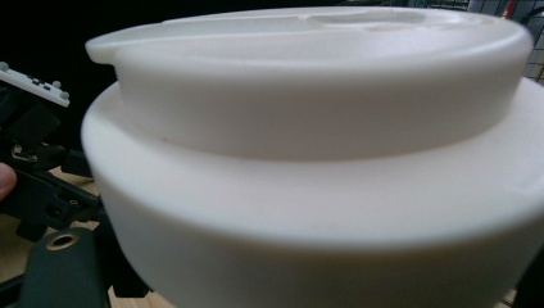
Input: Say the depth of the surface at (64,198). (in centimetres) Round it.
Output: ~19 cm.
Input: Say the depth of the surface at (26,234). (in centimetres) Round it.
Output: ~20 cm.
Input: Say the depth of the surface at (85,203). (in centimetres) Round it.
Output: ~20 cm.
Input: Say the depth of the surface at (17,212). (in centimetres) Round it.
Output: ~18 cm.
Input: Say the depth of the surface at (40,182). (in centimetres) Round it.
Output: ~18 cm.
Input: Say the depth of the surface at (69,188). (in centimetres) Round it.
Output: ~20 cm.
